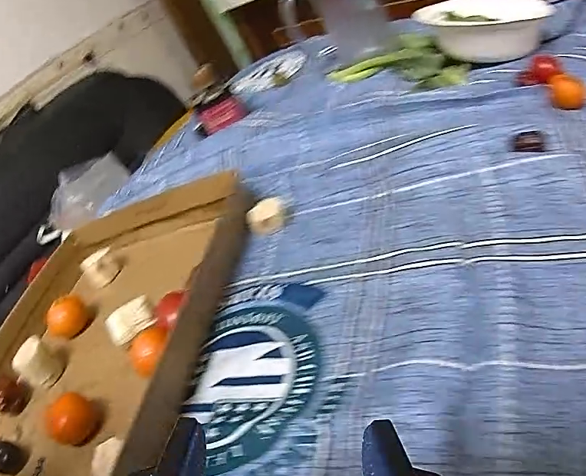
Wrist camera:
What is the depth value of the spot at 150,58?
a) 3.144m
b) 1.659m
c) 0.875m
b
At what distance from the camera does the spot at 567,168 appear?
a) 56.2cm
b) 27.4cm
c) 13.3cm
b
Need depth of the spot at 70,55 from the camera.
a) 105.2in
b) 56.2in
b
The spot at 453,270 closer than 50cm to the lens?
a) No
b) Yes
b
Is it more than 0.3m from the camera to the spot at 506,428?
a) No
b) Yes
a
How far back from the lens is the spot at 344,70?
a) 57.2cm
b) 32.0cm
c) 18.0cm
a
